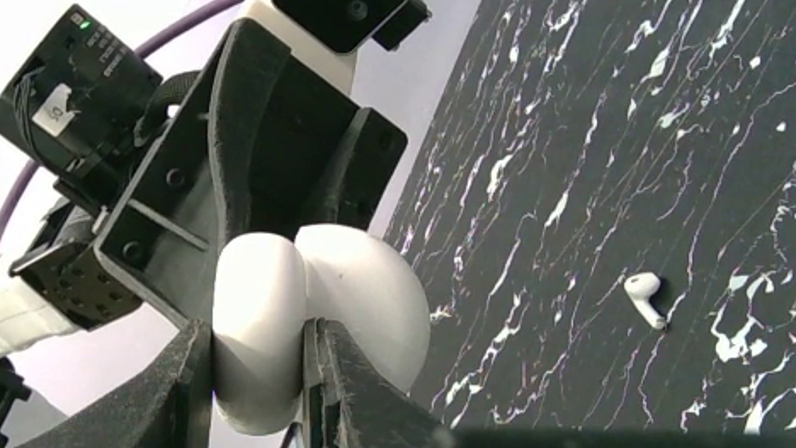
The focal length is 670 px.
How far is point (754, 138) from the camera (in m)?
0.313
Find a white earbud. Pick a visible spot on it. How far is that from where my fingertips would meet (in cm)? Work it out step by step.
Where the fingertips would meet: at (262, 330), depth ≈ 14.9 cm
White earbud: at (640, 287), depth ≈ 34.3 cm
Ahead = object depth - fingertip depth = 34.3 - 14.9 = 19.4 cm
Right of the fingertips ≈ 18.4 cm
Down from the fingertips ≈ 0.0 cm
Distance = sqrt(ahead^2 + right^2 + down^2) = sqrt(19.4^2 + 18.4^2 + 0.0^2) = 26.7 cm
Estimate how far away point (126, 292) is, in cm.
35.2
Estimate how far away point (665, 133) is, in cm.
37.8
